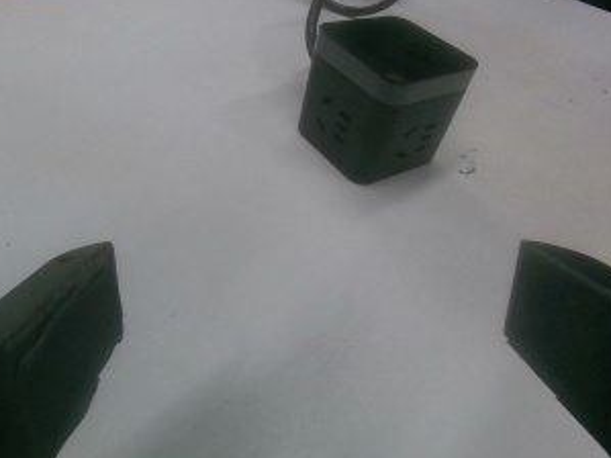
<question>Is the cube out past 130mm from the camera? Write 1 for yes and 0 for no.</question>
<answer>1</answer>
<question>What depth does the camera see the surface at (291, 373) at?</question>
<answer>The scene depth at the surface at (291, 373) is 148mm.</answer>
